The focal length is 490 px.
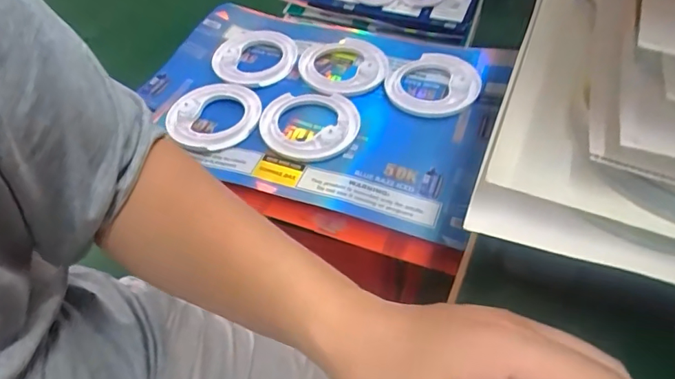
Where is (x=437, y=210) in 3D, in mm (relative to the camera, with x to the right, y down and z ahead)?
(120, 25, 590)

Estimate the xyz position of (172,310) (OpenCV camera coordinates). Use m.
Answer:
(-0.170, 0.125, 0.499)

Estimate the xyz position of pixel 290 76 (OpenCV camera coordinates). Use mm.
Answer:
(-72, -173, 744)

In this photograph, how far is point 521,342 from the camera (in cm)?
21.5

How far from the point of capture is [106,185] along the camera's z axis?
306 millimetres

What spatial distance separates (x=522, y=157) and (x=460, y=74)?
0.49 metres

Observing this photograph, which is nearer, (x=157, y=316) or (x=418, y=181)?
(x=157, y=316)

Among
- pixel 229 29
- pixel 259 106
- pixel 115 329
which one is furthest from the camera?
pixel 229 29

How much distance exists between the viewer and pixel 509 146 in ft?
0.86

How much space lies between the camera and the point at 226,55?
77.0 cm

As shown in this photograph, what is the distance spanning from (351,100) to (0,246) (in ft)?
1.68

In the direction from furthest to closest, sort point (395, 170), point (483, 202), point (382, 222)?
1. point (395, 170)
2. point (382, 222)
3. point (483, 202)

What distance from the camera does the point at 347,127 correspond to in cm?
65.9

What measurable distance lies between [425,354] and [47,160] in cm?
22.3

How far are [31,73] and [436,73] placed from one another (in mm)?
595

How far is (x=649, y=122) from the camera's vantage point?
0.675ft

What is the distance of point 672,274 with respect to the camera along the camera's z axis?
227 millimetres

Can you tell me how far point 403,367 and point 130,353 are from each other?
0.973 ft

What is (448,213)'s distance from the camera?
1.916 feet

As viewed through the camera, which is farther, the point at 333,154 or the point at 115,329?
the point at 333,154

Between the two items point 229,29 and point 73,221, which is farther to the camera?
point 229,29

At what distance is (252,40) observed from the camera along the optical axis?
0.81 m
